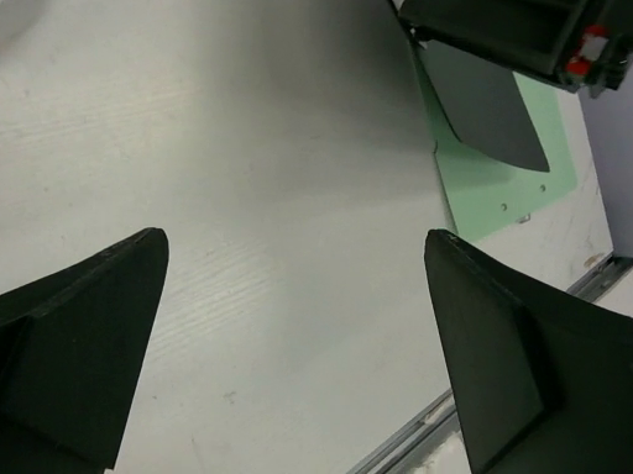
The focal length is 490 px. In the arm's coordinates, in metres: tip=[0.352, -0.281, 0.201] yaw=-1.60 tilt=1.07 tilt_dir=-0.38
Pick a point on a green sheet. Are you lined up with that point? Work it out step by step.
Green sheet: at (490, 193)
Going straight down, the gripper lands at: (142, 231)
Offset right in the image ≈ 0.351 m
Offset up in the image ≈ 0.036 m
Image right, in the arm's axes = (cos(yaw), sin(yaw)) = (cos(-1.60), sin(-1.60)) = (-0.029, -1.000)
Image up, in the arm's axes = (-sin(yaw), cos(yaw)) = (1.000, -0.029)
Move = offset right × image right + offset up × image up = 0.351 × (-0.029, -1.000) + 0.036 × (1.000, -0.029) = (0.026, -0.352) m
New position = tip + move = (0.352, -0.281) + (0.026, -0.352) = (0.378, -0.633) m
Length of the move = √(0.026² + (-0.352)²) = 0.353 m
Lined up (within 0.02 m)? 0.353 ≥ 0.02, so no
